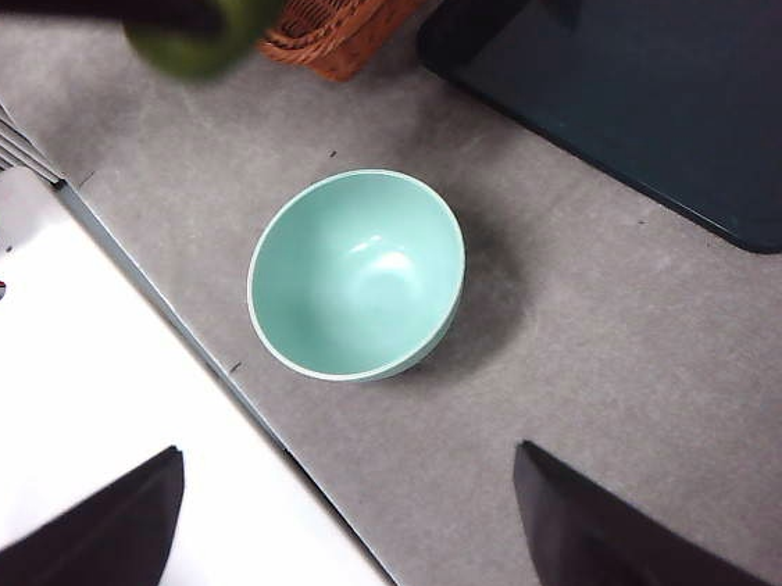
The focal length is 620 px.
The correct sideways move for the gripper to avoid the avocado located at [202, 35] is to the right.
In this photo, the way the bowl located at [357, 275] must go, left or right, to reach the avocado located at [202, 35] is left.
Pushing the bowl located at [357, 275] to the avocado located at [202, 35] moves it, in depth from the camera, closer
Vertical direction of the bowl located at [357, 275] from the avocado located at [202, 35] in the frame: down
